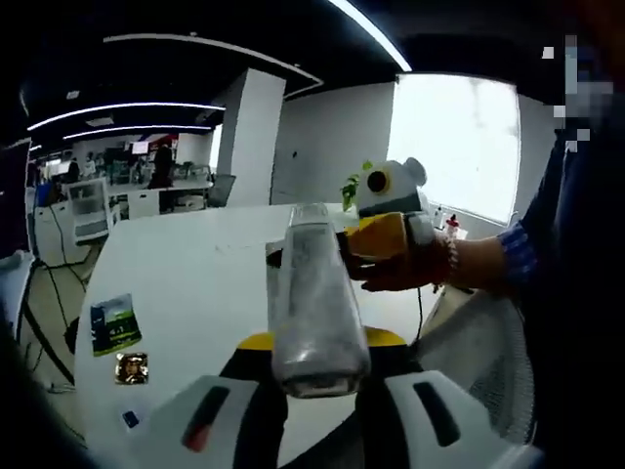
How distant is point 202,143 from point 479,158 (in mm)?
6056

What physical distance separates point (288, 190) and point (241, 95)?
1.937m

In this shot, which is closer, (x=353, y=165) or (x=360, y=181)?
(x=360, y=181)

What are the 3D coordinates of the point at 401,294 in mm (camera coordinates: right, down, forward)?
(230, 160, 503)

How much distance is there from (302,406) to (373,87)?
3427 mm

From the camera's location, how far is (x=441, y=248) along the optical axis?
200mm

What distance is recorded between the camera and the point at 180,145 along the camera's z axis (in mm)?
4231

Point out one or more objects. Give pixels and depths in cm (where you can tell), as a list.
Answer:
- small clear packet (132, 418)
- clear cap (311, 212)
- white table (195, 278): 44.1 cm
- gold sachet (130, 367)
- green sachet (115, 325)
- potted plant (354, 186)

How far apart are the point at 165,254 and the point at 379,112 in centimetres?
296.7

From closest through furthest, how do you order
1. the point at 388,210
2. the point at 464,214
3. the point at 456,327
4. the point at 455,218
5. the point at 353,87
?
1. the point at 388,210
2. the point at 456,327
3. the point at 455,218
4. the point at 464,214
5. the point at 353,87

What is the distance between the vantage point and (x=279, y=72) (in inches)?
103.86

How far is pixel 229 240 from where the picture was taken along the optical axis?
0.703 metres

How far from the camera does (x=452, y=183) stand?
197.9 centimetres

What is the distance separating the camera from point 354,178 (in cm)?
127.4

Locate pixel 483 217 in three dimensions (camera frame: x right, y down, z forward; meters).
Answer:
(1.904, -0.198, 1.760)

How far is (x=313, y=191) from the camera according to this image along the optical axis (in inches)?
133.11

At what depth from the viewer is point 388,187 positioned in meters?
0.200

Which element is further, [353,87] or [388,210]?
[353,87]
